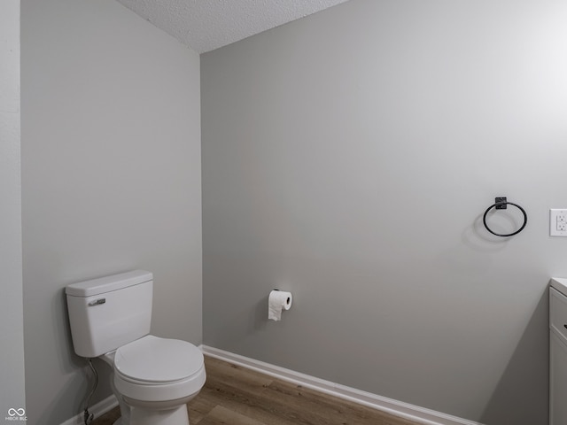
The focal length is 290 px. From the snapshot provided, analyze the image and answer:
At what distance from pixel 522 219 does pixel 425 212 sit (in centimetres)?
42

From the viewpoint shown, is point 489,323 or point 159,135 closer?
point 489,323

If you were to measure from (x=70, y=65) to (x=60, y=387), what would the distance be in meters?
1.69

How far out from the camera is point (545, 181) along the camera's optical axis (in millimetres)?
1356

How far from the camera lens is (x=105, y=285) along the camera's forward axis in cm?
152

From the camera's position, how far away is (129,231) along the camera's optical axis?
1833 millimetres

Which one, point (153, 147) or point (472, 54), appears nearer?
point (472, 54)

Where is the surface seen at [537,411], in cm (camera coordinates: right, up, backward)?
(123, -96, -139)

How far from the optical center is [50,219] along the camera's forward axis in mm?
1456

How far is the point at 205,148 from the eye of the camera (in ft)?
7.63

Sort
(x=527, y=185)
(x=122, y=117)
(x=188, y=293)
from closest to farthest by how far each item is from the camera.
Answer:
(x=527, y=185) < (x=122, y=117) < (x=188, y=293)

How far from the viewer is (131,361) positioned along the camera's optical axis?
1.42 metres

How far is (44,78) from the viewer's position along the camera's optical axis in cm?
143

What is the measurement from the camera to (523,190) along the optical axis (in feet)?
4.58

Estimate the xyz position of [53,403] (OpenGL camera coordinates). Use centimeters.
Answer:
(-118, -98, -147)

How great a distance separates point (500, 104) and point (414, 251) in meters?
0.85

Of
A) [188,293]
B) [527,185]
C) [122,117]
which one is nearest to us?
[527,185]

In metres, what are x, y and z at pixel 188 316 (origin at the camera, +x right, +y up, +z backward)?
(-0.75, -0.82, -2.25)

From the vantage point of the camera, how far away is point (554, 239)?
53.2 inches

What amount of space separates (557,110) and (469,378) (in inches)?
54.5

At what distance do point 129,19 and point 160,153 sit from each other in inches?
32.9

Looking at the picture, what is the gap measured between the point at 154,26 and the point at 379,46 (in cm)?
150

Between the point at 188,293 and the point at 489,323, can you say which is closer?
the point at 489,323
